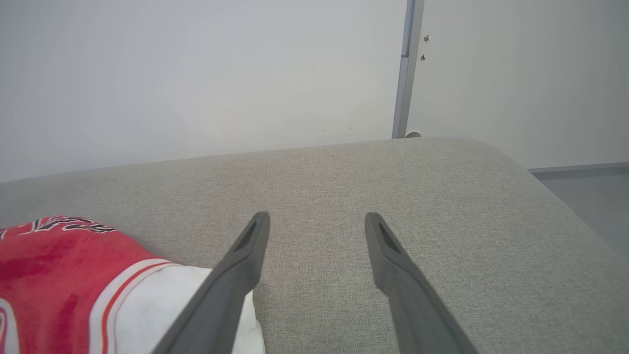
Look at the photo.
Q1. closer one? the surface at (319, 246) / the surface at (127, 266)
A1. surface at (127, 266)

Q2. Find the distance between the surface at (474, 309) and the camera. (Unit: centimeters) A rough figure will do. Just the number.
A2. 19

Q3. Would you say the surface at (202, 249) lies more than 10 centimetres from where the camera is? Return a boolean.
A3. true

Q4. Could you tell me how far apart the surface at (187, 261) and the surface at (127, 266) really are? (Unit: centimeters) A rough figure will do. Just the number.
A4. 6

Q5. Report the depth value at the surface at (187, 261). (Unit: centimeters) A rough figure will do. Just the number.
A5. 24

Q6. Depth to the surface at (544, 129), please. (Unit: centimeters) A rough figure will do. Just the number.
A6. 67

